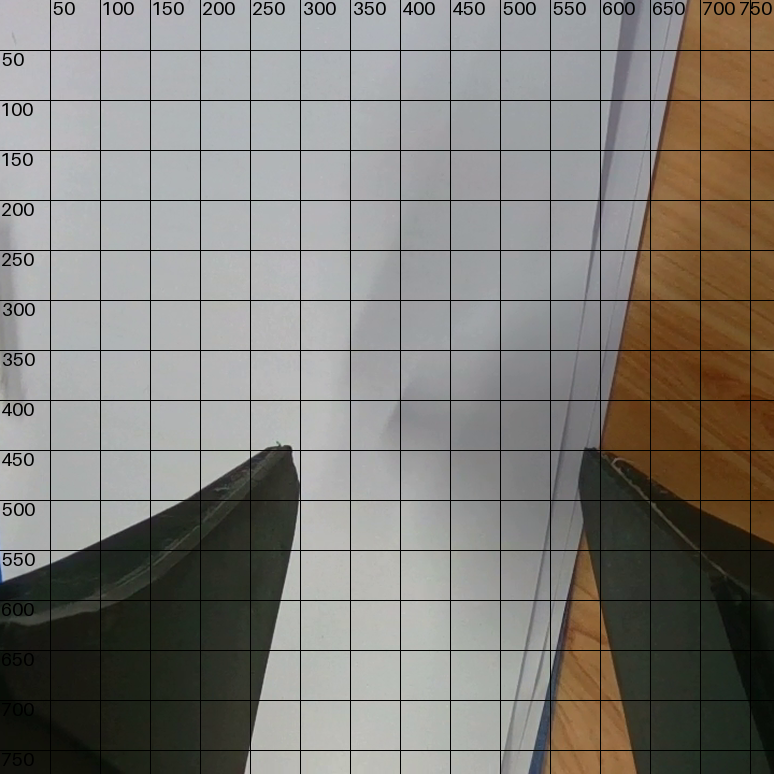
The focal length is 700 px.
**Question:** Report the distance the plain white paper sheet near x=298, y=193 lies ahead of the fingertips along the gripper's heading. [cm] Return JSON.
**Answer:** {"result_cm": 7}

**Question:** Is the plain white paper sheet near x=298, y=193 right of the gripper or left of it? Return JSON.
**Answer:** {"result": "left"}

